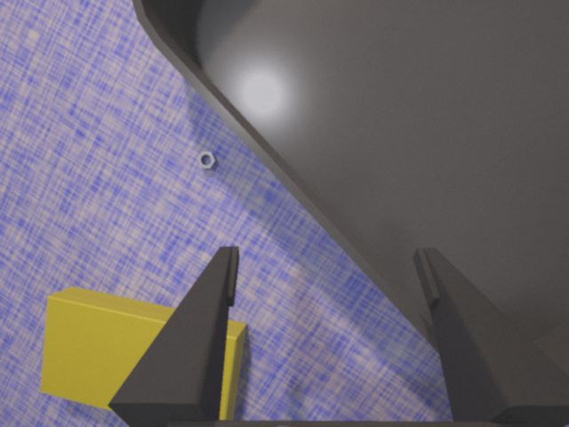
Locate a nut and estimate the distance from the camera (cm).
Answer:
(204, 156), 21.7 cm

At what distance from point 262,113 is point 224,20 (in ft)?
0.189

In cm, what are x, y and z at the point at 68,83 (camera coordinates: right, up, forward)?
(-13.7, 8.3, 22.9)

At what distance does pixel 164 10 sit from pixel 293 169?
10.8 cm

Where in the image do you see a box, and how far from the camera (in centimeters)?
(112, 346), 21.5 centimeters

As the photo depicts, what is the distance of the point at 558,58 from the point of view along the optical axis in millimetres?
182

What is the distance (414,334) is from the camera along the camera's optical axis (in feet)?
0.684

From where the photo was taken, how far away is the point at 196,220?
0.224 m

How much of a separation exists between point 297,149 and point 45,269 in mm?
188

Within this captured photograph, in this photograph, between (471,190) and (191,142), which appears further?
(191,142)

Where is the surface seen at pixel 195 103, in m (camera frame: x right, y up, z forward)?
(-0.054, 0.066, 0.217)

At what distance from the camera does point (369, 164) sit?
201mm

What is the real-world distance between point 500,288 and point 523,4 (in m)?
0.148

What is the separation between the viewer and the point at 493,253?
0.640ft

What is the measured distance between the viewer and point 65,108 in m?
0.231

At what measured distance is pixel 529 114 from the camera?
186 millimetres

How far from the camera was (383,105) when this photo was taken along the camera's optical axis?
7.77 inches

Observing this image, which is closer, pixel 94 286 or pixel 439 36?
pixel 439 36
